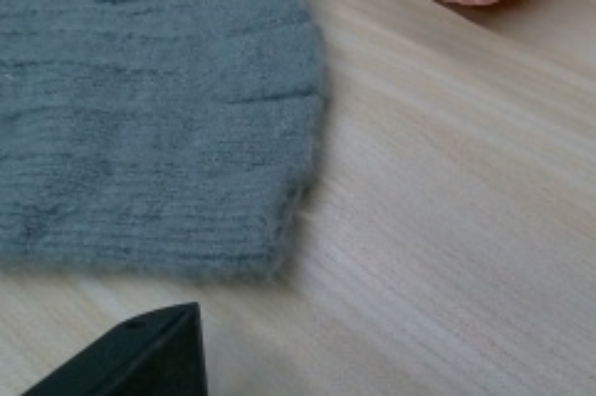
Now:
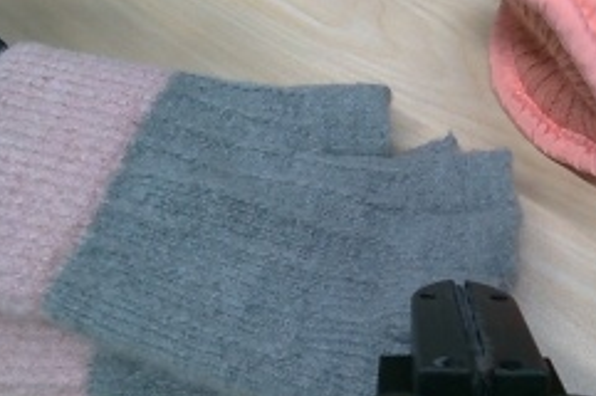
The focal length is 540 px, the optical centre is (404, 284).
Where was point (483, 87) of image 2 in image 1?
out of view
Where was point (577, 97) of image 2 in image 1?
out of view
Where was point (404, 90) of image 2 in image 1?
out of view
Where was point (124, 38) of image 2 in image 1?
out of view
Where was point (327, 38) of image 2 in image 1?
out of view
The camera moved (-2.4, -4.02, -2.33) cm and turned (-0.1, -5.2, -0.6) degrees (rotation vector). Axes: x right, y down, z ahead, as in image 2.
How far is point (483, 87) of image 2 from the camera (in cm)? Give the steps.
In image 1: out of view, so can't triangulate
Estimated depth ≈ 19.1 cm
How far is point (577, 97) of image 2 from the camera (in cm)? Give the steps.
In image 1: out of view, so can't triangulate
Estimated depth ≈ 16.4 cm
